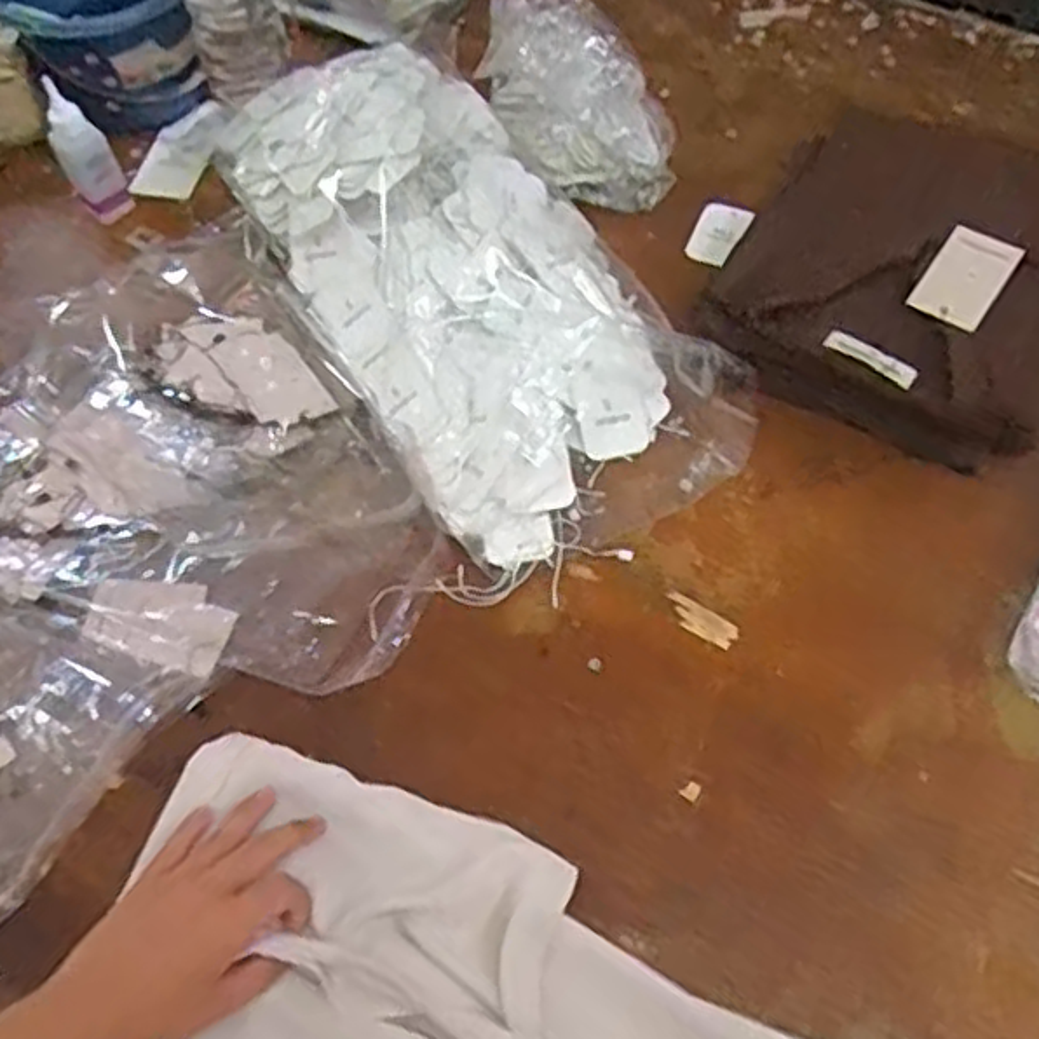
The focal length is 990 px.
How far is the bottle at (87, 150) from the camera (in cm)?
86.3
